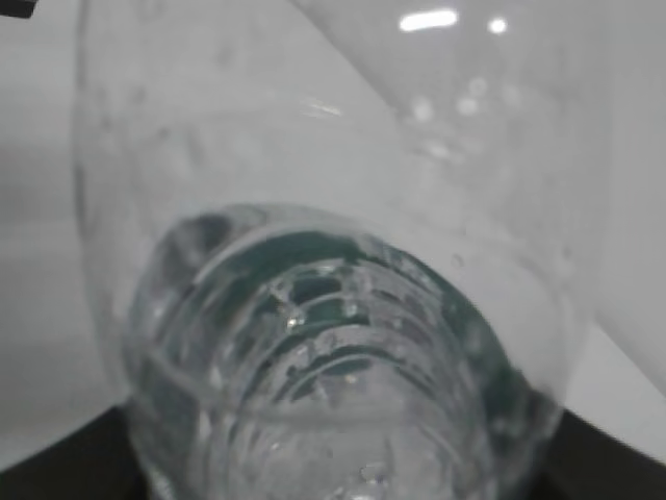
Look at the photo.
the spot at pixel (x=29, y=374) camera depth:
6.7 inches
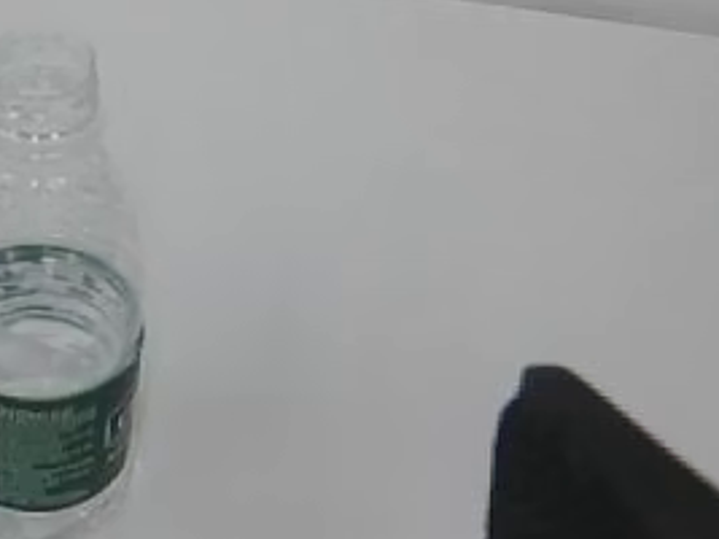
the spot at pixel (x=688, y=138) camera depth:
24.3 inches
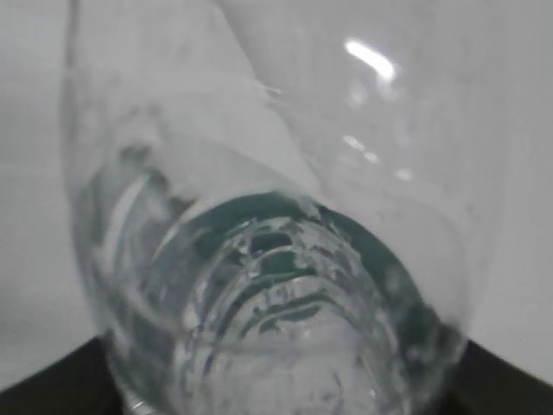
the spot at pixel (x=27, y=209) camera depth:
8.0 inches
